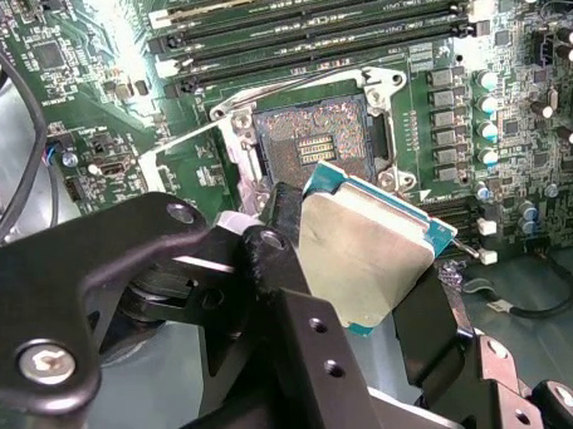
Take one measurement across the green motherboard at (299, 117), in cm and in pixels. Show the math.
Actual size ≈ 27.8 cm
Opposite edges: (47, 117), (569, 117)
Apparent size = 569 - 47 = 522 px
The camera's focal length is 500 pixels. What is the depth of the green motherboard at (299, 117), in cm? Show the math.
Depth = focal length × actual size / apparent size = 500 × 27.8 / 522 = 26.6 cm
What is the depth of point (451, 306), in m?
0.133
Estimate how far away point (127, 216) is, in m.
0.095
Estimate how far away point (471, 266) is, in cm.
31.1
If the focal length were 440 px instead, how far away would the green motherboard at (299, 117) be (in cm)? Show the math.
Depth = focal length × actual size / apparent size = 440 × 27.8 / 522 = 23.4 cm
